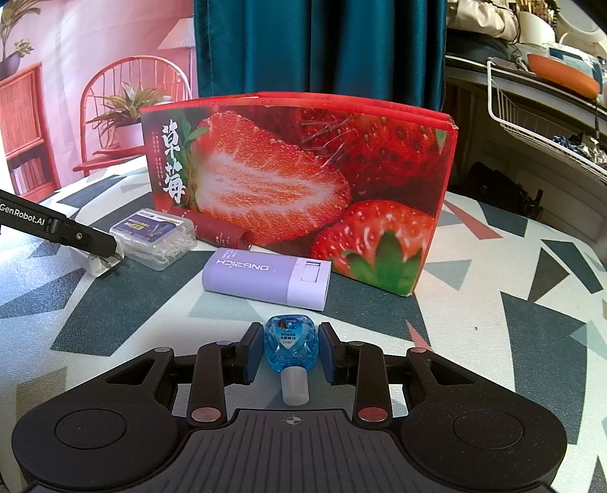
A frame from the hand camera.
How far from the camera would you say point (392, 277) is in mm?
=> The camera's distance to point (392, 277) comes out to 200 millimeters.
Find the depth of point (515, 135). [mm]
=> In camera coordinates, point (515, 135) has a depth of 373 millimeters.
Work out how far point (234, 67) is from the camera's viewpoint. [mm]
=> In camera coordinates, point (234, 67) has a depth of 460 millimeters.
Would you say point (183, 152) sits under 150 millimeters away from the camera?
=> No.
Can you tell me which is farther away, point (243, 77) or point (226, 110)?
=> Between point (243, 77) and point (226, 110), the more distant from the lens is point (243, 77).
how far is it point (479, 62) to point (234, 67)
[mm]
=> Taking depth into account, point (479, 62) and point (234, 67) are 476 millimeters apart.
What's the straight distance from point (183, 152) over to point (226, 110) in mm?
=> Between point (183, 152) and point (226, 110), the distance is 72 millimeters.
